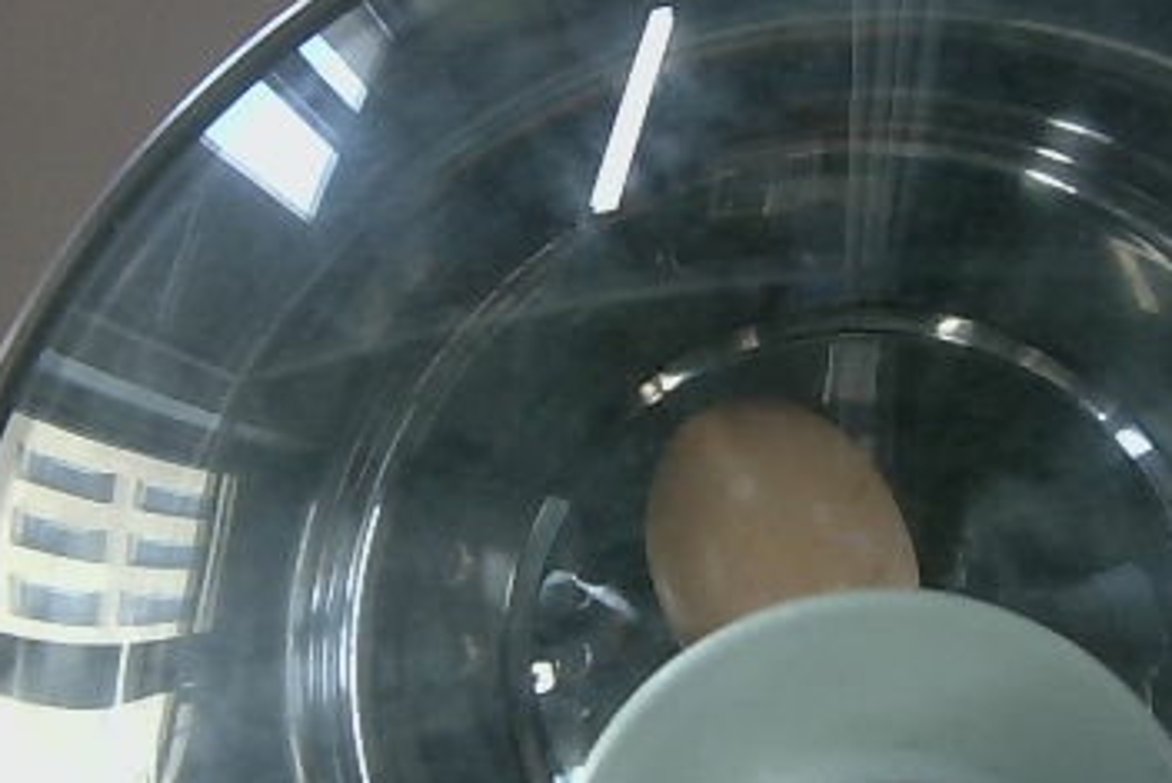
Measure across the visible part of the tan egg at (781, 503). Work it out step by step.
True size ≈ 4.2 cm
Edges: (646, 538), (881, 479)
Apparent size = √((881 - 646)² + (538 - 479)²) = 242 px
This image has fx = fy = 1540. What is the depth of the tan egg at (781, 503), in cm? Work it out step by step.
Distance from the camera = focal length · true size / apparent size = 1540 · 4.2 / 242 = 26.7 cm
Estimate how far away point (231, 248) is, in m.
0.197
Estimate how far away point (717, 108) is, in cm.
22.5
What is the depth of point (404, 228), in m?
0.214
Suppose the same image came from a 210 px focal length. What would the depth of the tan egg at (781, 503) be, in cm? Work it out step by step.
Distance from the camera = focal length · true size / apparent size = 210 · 4.2 / 242 = 3.6 cm
